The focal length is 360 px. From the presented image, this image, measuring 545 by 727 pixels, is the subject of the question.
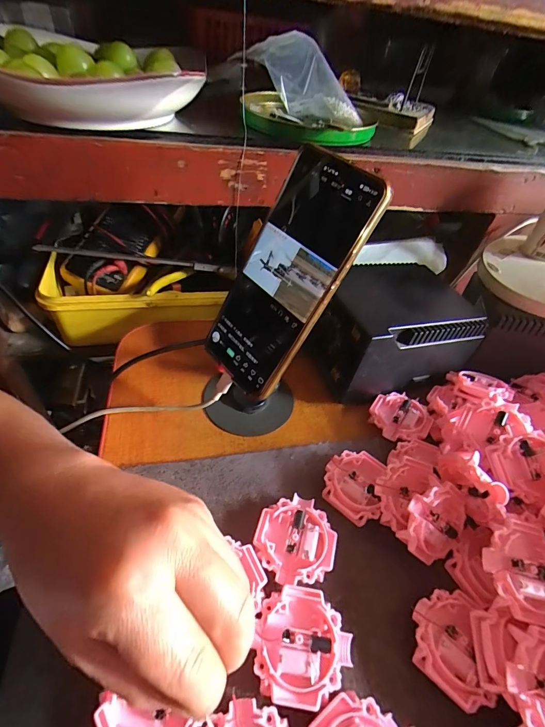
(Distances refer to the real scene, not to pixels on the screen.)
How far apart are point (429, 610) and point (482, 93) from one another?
0.739 metres

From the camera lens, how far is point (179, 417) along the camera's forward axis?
0.311 meters

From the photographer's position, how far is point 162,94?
247mm

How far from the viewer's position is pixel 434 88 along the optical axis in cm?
50.5

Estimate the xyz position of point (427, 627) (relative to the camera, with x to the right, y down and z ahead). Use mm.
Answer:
(91, 155, 209)

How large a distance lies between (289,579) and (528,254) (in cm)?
39.8

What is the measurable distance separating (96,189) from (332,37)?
54.4 centimetres

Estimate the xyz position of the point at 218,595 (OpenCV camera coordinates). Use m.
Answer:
(-0.022, 0.094, 0.144)

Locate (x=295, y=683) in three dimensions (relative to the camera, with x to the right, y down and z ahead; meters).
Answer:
(0.012, 0.167, 0.185)

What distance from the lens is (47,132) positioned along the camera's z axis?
26.6 centimetres

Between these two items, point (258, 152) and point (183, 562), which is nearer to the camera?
point (183, 562)

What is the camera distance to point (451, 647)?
20.3 centimetres

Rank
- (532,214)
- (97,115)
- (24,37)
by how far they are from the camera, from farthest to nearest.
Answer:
(532,214)
(24,37)
(97,115)

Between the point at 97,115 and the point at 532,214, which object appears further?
the point at 532,214

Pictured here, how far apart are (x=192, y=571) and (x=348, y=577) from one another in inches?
5.31

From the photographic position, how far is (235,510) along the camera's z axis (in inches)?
10.00

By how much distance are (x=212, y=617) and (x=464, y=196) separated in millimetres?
427

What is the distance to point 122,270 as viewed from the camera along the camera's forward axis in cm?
42.5

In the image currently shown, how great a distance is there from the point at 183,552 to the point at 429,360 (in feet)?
0.890

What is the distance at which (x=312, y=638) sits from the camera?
19.9 cm

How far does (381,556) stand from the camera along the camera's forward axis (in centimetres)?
24.6

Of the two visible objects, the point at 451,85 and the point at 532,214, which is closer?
the point at 532,214

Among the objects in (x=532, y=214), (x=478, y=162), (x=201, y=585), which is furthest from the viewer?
(x=532, y=214)
